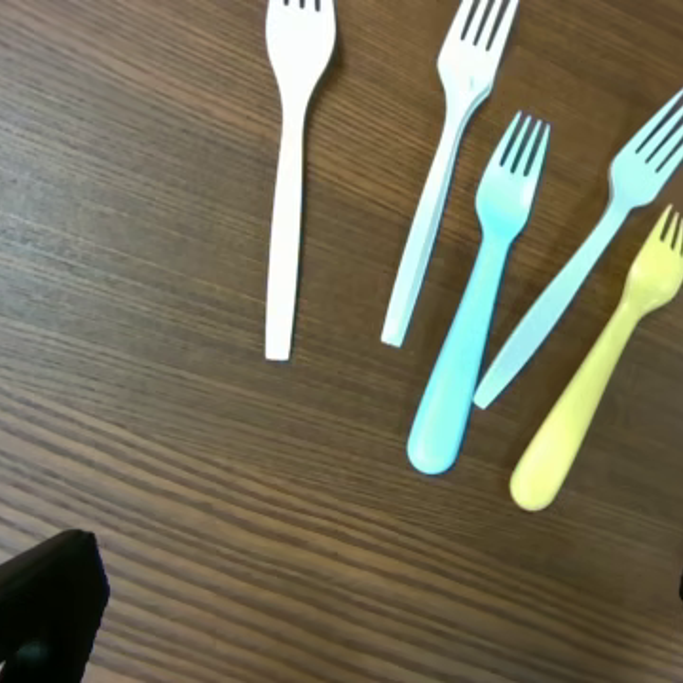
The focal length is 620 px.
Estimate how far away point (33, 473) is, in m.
0.22
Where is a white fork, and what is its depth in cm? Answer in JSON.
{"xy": [298, 69], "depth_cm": 24.7}
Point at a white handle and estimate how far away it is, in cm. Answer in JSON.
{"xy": [422, 238], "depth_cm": 26.2}
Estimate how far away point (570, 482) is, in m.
0.28
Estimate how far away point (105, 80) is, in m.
0.24
